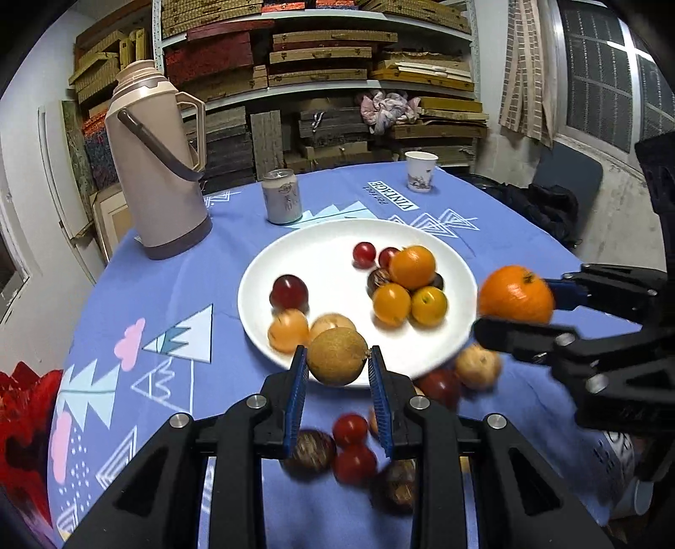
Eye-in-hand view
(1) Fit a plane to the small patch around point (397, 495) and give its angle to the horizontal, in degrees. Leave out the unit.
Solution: 24
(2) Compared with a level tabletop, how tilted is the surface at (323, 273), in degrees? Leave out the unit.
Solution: 3
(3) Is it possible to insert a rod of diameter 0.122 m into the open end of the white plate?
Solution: Yes
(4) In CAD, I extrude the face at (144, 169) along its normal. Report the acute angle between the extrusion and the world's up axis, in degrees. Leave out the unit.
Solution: 90
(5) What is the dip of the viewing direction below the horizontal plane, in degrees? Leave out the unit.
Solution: 39
